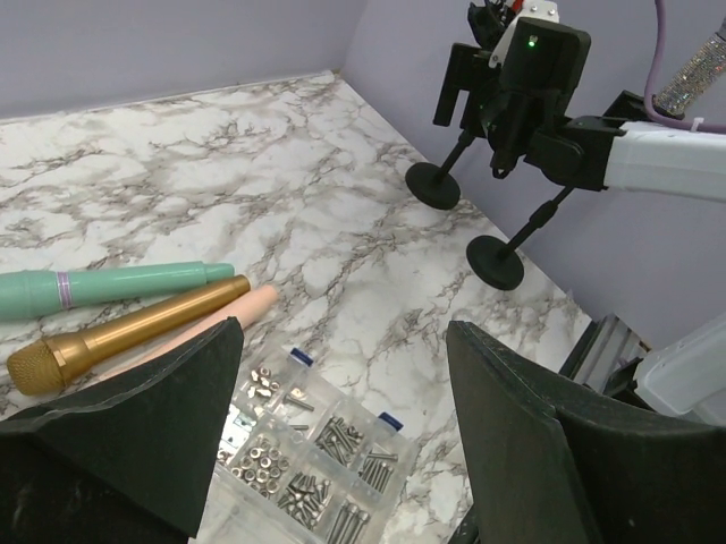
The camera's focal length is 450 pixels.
> fingertips to the green microphone near (31, 294) under 30 inches? (Y/N)
Y
